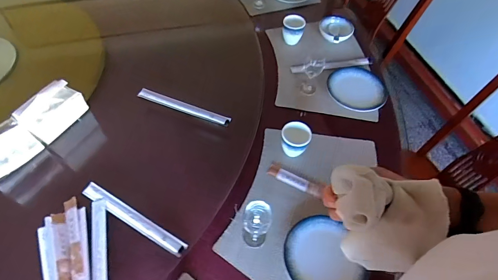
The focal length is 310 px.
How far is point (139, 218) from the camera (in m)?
0.665
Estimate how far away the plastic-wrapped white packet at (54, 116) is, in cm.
76.5
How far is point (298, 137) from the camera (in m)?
0.752
